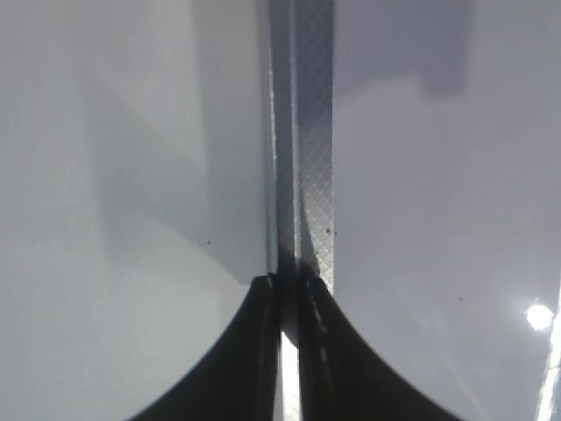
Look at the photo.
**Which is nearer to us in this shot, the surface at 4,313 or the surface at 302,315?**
the surface at 302,315

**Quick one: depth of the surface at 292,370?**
4.5 in

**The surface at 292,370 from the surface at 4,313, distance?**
3.3 in

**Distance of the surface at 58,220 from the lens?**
4.7 in

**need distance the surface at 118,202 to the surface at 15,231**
1.1 in

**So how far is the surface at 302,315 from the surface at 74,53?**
3.3 in

